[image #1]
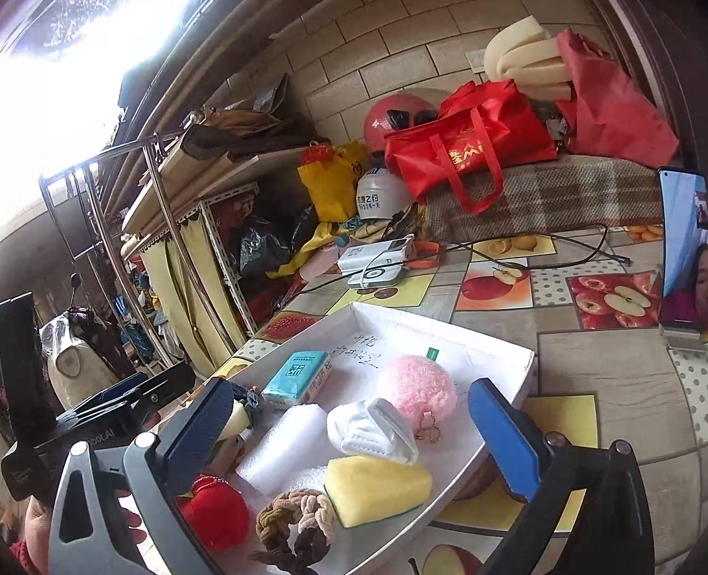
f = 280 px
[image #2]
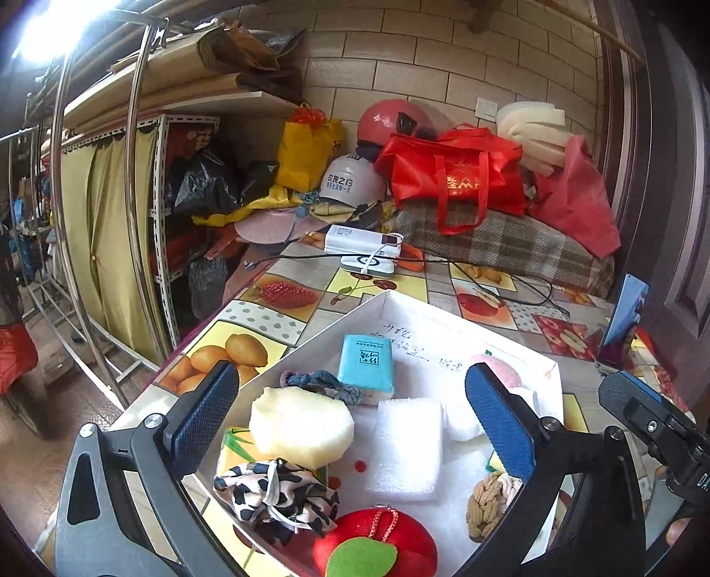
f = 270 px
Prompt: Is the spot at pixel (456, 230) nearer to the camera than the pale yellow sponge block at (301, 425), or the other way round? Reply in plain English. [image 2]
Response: From the camera's viewpoint, the closer of the pale yellow sponge block at (301, 425) and the spot at pixel (456, 230) is the pale yellow sponge block at (301, 425).

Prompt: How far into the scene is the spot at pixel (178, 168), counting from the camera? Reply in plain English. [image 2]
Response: From the lens, the spot at pixel (178, 168) is about 70.8 centimetres away.

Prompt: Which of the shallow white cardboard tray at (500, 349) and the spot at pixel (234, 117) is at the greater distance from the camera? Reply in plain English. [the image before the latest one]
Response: Of the pair the shallow white cardboard tray at (500, 349) and the spot at pixel (234, 117), the one farther out is the spot at pixel (234, 117).

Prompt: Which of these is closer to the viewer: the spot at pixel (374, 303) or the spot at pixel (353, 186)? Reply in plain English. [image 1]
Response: Between the spot at pixel (374, 303) and the spot at pixel (353, 186), the one closer to the camera is the spot at pixel (374, 303).

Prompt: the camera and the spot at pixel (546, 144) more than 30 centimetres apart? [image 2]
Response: yes

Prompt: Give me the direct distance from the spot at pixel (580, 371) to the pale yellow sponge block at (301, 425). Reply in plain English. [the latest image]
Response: Going straight from the spot at pixel (580, 371) to the pale yellow sponge block at (301, 425) covers 40.7 centimetres.

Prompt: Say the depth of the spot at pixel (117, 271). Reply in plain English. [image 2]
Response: The spot at pixel (117, 271) sits 80.0 centimetres from the camera.

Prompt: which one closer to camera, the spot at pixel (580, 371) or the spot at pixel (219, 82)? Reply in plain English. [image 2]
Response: Between the spot at pixel (580, 371) and the spot at pixel (219, 82), the one closer to the camera is the spot at pixel (580, 371).

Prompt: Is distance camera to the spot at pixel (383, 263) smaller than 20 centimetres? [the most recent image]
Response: no

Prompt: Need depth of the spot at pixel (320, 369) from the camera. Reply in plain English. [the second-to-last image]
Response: From where the picture was taken, the spot at pixel (320, 369) is about 28.2 centimetres away.

